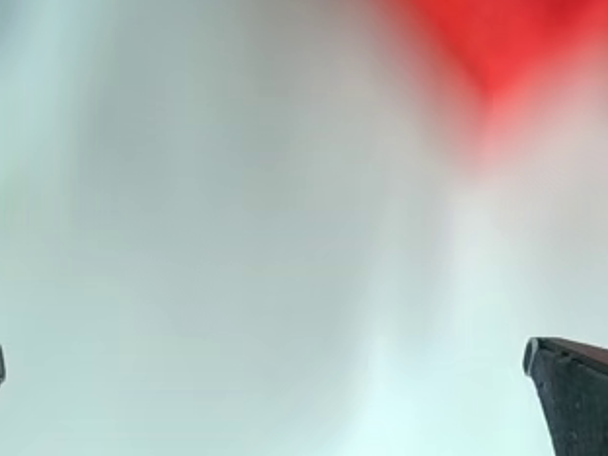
ok so the spot at (421,330) and the spot at (558,439), which one is further away from the camera in this shot -> spot at (421,330)
From this vantage point, how far off is the spot at (380,291)? Report lengths in inches. -> 7.0
How far does the camera sit from the spot at (324,419)? Report lengths in inches. -> 6.4
does the camera sit more than 3 inches from the spot at (334,412)
Yes or no? -> Yes.
So how far away from us is the spot at (361,269) in this picture? Report lengths in inches. -> 7.1
Say how far the spot at (380,291) is from the spot at (334,412). Report lengths in inches. -> 1.2
